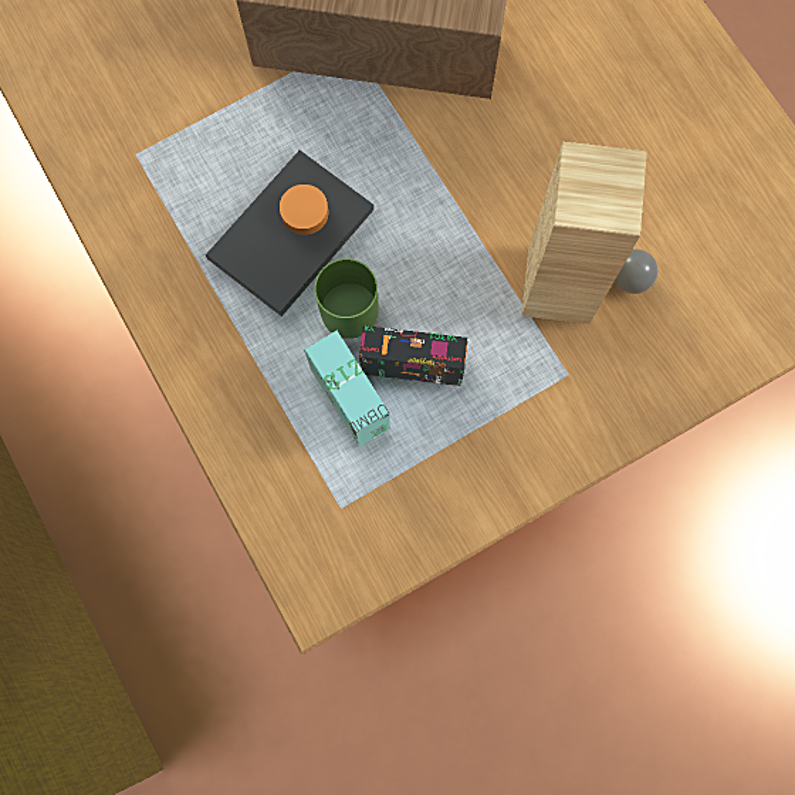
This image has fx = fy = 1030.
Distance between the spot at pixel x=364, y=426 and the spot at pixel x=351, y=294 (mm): 146 millimetres
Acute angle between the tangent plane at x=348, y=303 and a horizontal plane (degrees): 0 degrees
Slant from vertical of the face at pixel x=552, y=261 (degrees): 0 degrees
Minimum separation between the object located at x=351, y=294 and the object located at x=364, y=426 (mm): 12 millimetres
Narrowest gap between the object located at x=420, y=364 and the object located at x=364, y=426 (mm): 4 millimetres
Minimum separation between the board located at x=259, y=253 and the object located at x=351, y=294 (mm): 18 millimetres
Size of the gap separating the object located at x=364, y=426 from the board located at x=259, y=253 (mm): 56 millimetres
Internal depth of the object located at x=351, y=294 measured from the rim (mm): 55 millimetres
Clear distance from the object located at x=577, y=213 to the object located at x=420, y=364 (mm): 63 millimetres
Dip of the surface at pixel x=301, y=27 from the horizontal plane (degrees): 90 degrees
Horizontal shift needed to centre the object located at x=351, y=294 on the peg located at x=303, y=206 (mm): 99 millimetres
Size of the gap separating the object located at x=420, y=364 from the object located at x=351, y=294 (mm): 7 millimetres
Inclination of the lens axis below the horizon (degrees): 76 degrees
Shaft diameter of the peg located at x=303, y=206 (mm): 43 millimetres
